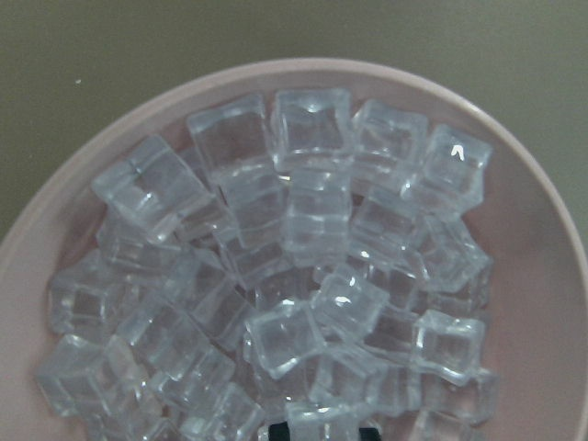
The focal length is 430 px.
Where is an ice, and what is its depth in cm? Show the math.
Position in the image: (310, 119)
Endpoints: (273, 131), (351, 127)
Apparent size = √((351 − 273)² + (131 − 127)²) = 78 px
True size ≈ 2.6 cm
Distance = focal length × true size ÷ apparent size = 430 × 2.6 ÷ 78 = 14.3 cm
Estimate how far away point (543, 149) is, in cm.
26.3
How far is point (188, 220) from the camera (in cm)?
14.3
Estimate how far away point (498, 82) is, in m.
0.252
